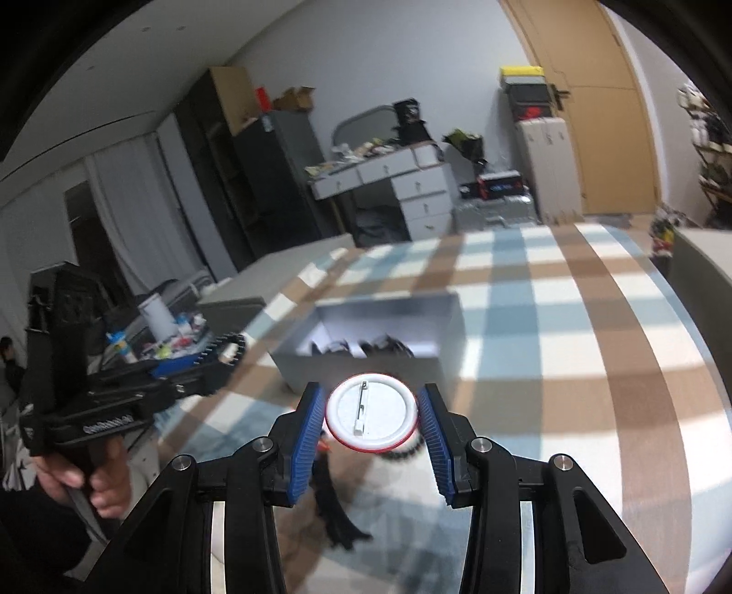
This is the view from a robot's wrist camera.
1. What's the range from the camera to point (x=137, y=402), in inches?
4.1in
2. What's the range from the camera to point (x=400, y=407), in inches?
4.8in
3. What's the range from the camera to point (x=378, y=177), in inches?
65.6in
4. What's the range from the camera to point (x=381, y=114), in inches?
68.1in
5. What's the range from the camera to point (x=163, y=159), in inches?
87.0in
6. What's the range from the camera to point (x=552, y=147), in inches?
43.6in
